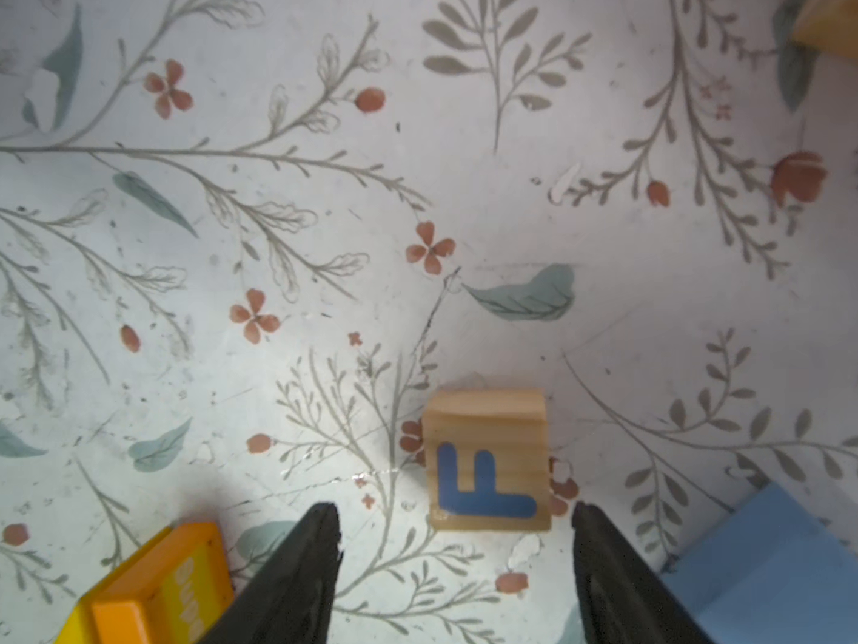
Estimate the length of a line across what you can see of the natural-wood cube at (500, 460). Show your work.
Real size ≈ 2.9 cm
Edges: (426, 463), (547, 459)
Size in the image = sqrt((547 - 426)^2 + (463 - 459)^2) = 121 px
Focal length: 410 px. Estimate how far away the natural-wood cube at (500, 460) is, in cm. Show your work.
Distance = focal length * real size / size in the image = 410 * 2.9 / 121 = 9.8 cm
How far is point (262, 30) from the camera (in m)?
0.107
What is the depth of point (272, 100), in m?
0.109
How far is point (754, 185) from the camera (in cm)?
9.6
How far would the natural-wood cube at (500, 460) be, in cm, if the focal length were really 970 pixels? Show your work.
Distance = focal length * real size / size in the image = 970 * 2.9 / 121 = 23.2 cm
